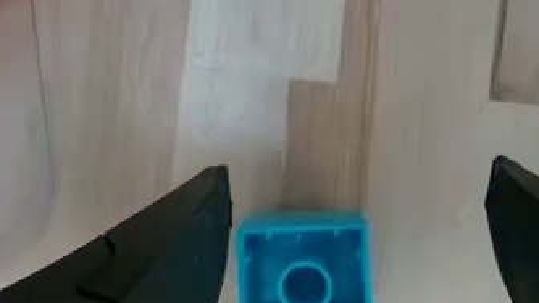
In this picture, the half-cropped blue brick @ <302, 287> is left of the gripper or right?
left
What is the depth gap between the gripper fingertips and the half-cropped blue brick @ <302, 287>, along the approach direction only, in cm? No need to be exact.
1 cm
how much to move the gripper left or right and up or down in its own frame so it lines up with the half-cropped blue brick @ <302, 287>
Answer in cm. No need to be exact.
1 cm to the left, 3 cm down
